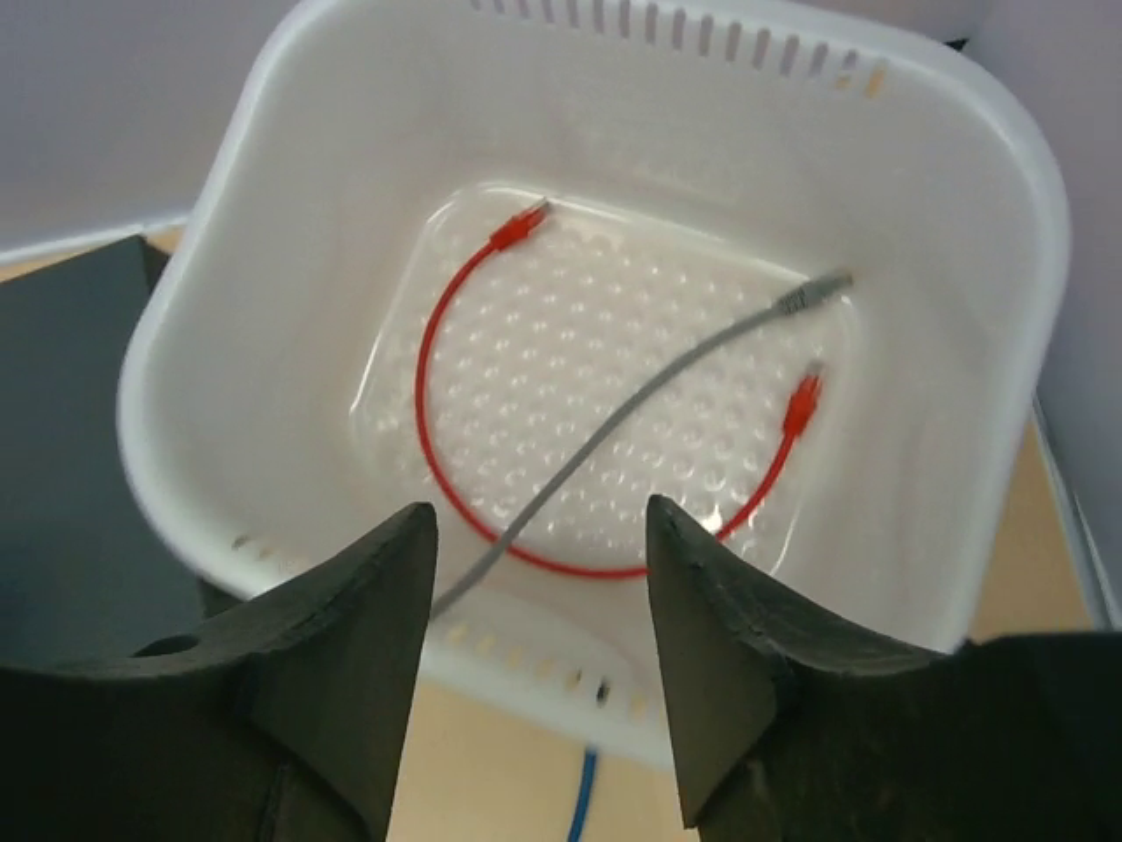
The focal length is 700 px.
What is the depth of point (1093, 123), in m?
0.335
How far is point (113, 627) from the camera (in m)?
0.392
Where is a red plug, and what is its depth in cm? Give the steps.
Position in the image: (519, 227)
Opposite edges: (492, 243), (549, 209)
Span in the image = sqrt((549 - 492)**2 + (243 - 209)**2) = 66 px
Actual span ~ 4.1 cm
Distance from the camera = focal length * actual span / span in the image = 700 * 4.1 / 66 = 43.5 cm
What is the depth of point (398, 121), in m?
0.369
